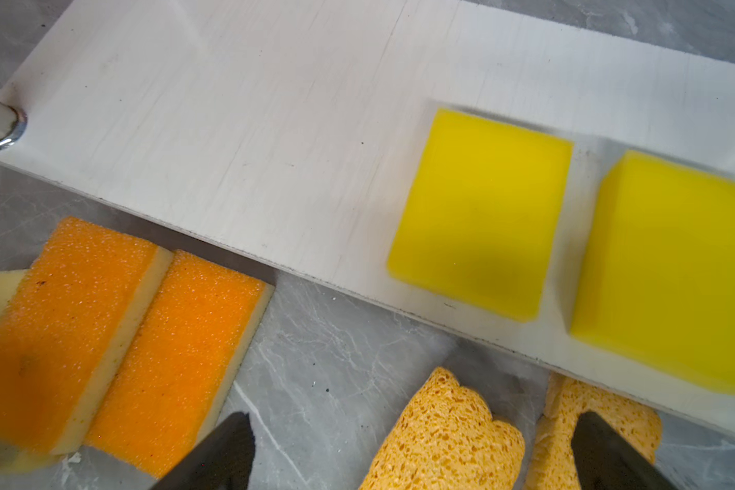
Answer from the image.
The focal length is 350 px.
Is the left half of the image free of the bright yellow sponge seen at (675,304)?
yes

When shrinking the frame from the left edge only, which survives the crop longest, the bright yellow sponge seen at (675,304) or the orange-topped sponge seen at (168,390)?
the bright yellow sponge

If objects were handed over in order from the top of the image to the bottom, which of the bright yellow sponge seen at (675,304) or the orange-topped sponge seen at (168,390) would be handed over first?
the bright yellow sponge

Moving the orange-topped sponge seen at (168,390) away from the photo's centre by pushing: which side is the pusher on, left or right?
right

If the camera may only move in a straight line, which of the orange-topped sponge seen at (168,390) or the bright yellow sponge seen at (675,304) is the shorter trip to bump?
the bright yellow sponge

